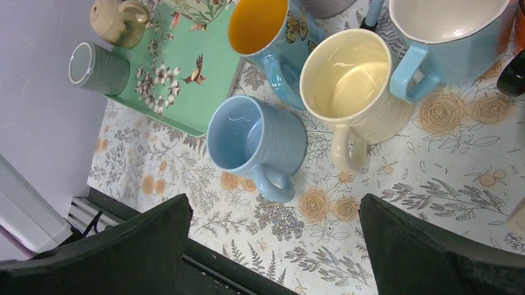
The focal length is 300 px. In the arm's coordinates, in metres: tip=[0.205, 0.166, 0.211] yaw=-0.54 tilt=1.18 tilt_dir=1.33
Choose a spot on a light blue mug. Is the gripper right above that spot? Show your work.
Light blue mug: pixel (268, 140)
Going straight down, the gripper lands at: (389, 212)
Error right in the picture: about -0.101 m
Error up in the picture: about 0.077 m
Picture right, in the arm's axes = (cos(yaw), sin(yaw)) = (cos(-0.54), sin(-0.54)) = (0.858, -0.514)
Picture up, in the arm's axes = (-sin(yaw), cos(yaw)) = (0.514, 0.858)
Move = error right * picture right + error up * picture up = -0.101 * (0.858, -0.514) + 0.077 * (0.514, 0.858) = (-0.047, 0.118) m
Goal = tip + move = (0.205, 0.166) + (-0.047, 0.118) = (0.158, 0.284) m
Length of the move = sqrt((-0.047)^2 + 0.118^2) = 0.127 m
Lined up (within 0.02 m)? 0.127 >= 0.02, so no
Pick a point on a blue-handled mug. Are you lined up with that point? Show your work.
Blue-handled mug: pixel (286, 42)
Going straight down, the gripper lands at: (389, 212)
Error right in the picture: about -0.059 m
Error up in the picture: about 0.167 m
Picture right, in the arm's axes = (cos(yaw), sin(yaw)) = (cos(-0.54), sin(-0.54)) = (0.858, -0.514)
Picture up, in the arm's axes = (-sin(yaw), cos(yaw)) = (0.514, 0.858)
Move = error right * picture right + error up * picture up = -0.059 * (0.858, -0.514) + 0.167 * (0.514, 0.858) = (0.035, 0.174) m
Goal = tip + move = (0.205, 0.166) + (0.035, 0.174) = (0.240, 0.340) m
Length of the move = sqrt(0.035^2 + 0.174^2) = 0.177 m
Lined up (within 0.02 m)? 0.177 >= 0.02, so no
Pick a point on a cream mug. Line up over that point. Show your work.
Cream mug: pixel (351, 63)
Going straight down, the gripper lands at: (389, 212)
Error right in the picture: about -0.021 m
Error up in the picture: about 0.168 m
Picture right, in the arm's axes = (cos(yaw), sin(yaw)) = (cos(-0.54), sin(-0.54)) = (0.858, -0.514)
Picture up, in the arm's axes = (-sin(yaw), cos(yaw)) = (0.514, 0.858)
Move = error right * picture right + error up * picture up = -0.021 * (0.858, -0.514) + 0.168 * (0.514, 0.858) = (0.068, 0.155) m
Goal = tip + move = (0.205, 0.166) + (0.068, 0.155) = (0.273, 0.321) m
Length of the move = sqrt(0.068^2 + 0.155^2) = 0.169 m
Lined up before moving (within 0.02 m)? 0.169 >= 0.02, so no
